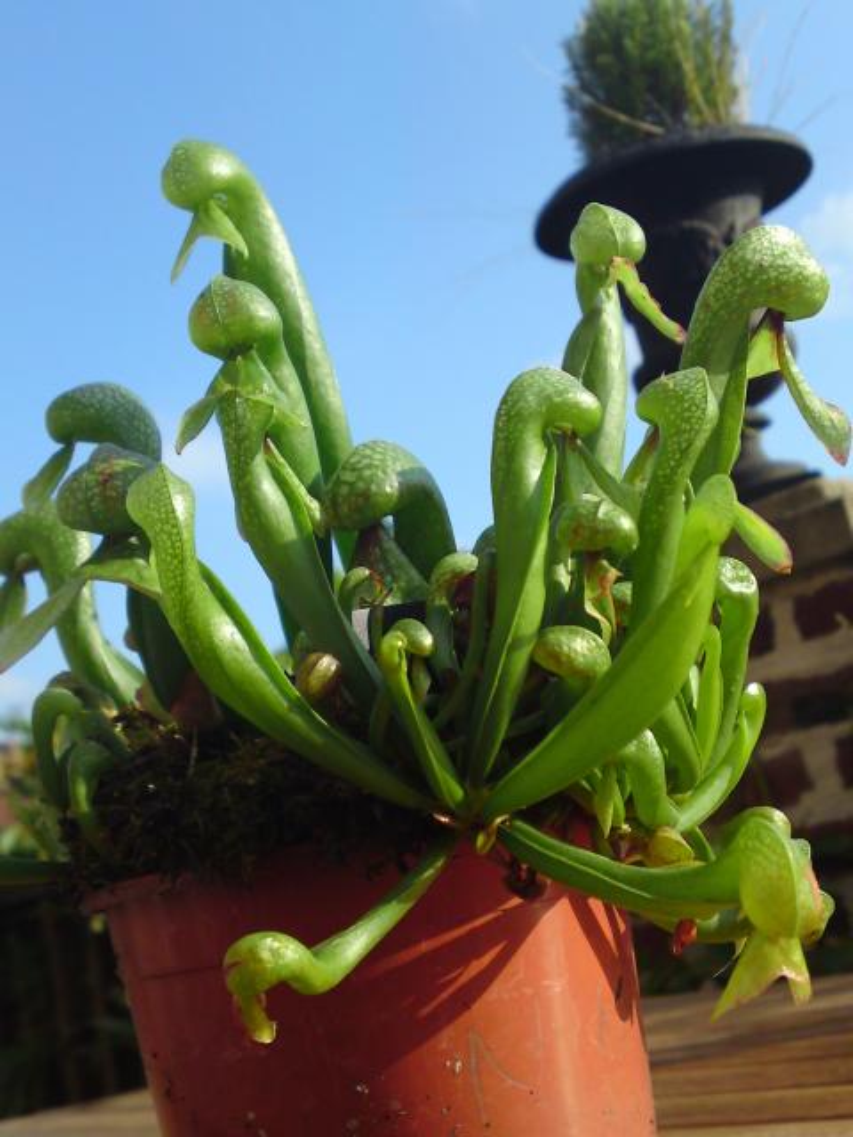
Seen from the camera, the terracotta plastic pot at (398,1015) lies at a depth of 44 cm.
